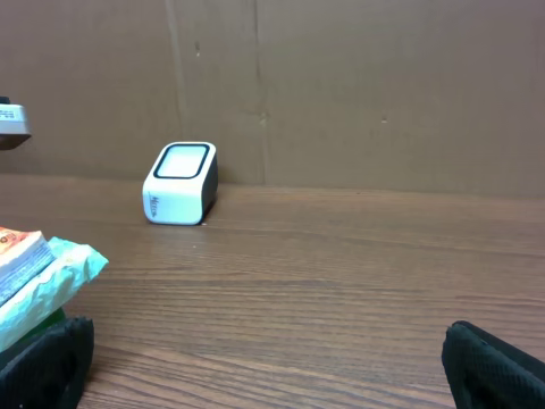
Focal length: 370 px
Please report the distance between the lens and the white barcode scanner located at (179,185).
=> 511 mm.
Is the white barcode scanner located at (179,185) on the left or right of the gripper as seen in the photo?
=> Left.
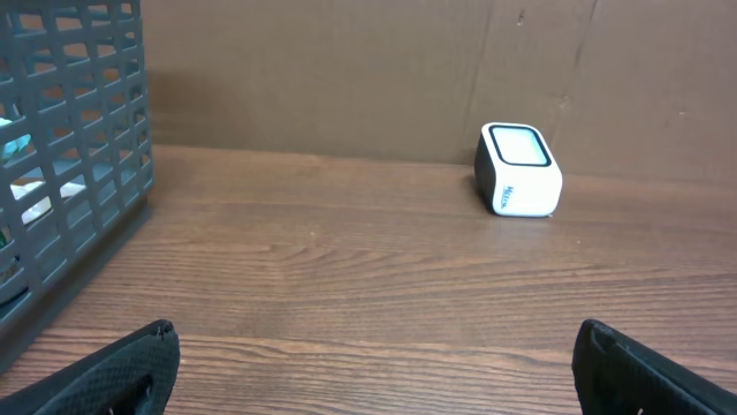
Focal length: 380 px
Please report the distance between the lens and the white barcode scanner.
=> 466 mm.
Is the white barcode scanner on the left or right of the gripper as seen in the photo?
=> Right.
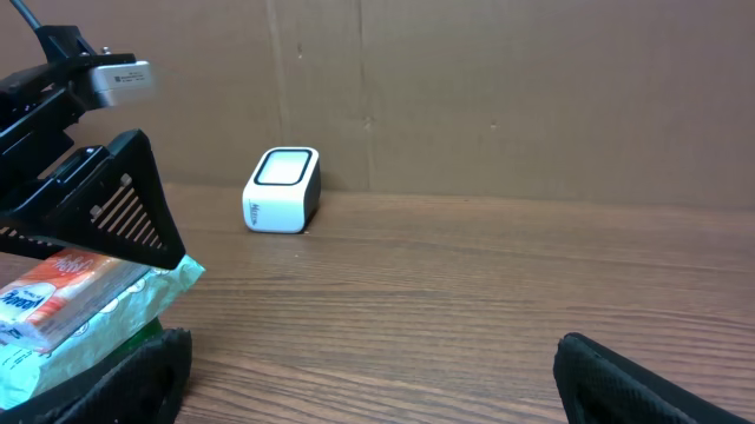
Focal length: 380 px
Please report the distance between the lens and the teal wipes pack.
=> 198 mm.
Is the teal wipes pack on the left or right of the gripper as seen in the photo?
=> Left.
